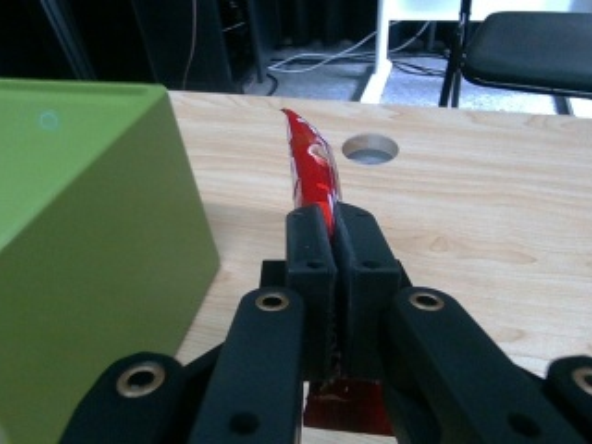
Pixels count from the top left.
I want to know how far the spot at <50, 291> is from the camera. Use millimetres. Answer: 135
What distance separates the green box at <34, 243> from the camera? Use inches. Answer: 5.0
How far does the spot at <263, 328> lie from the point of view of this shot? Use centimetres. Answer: 6.5
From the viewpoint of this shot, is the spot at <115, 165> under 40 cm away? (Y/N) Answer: Y
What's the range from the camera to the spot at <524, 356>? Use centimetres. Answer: 21.4
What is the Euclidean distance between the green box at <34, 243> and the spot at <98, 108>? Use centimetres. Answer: 8.3
